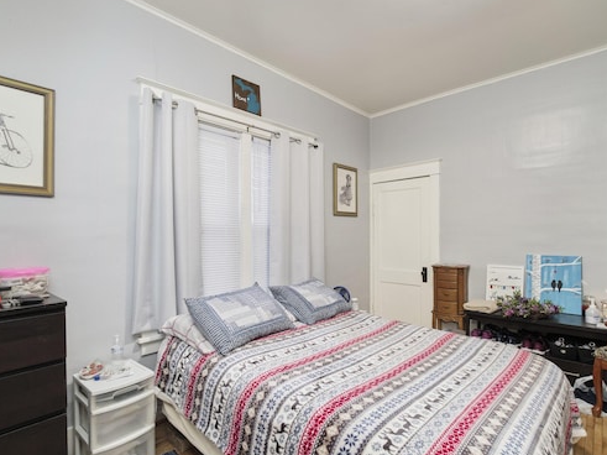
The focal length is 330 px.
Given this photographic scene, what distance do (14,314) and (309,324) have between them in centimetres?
173

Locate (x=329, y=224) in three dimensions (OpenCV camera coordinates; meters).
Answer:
(0.29, -0.03, 3.69)

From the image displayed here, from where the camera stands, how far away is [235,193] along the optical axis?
279 cm

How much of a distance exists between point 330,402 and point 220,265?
1598mm

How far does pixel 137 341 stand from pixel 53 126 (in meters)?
1.41

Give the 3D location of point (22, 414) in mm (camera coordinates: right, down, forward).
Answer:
(-1229, 823, 1421)

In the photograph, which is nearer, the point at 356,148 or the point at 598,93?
the point at 598,93

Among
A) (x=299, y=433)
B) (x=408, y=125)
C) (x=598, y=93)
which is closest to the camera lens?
(x=299, y=433)

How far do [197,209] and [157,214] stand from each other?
291 mm

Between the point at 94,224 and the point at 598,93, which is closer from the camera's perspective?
the point at 94,224

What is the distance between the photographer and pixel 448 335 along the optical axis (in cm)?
225

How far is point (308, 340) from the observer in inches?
83.1

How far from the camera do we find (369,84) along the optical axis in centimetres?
345

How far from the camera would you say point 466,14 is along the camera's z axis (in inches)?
92.3

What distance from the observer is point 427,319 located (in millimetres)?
3741

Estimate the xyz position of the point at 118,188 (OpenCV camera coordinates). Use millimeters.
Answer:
(-1197, -248, 2121)

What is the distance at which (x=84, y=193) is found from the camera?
1991 millimetres

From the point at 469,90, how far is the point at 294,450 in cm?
370

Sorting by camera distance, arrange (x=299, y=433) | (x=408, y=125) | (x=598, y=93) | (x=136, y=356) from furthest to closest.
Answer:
(x=408, y=125)
(x=598, y=93)
(x=136, y=356)
(x=299, y=433)

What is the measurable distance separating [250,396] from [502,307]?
102 inches

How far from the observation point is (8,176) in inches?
68.3

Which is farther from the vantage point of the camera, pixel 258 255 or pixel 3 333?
pixel 258 255

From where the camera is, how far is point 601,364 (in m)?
2.32
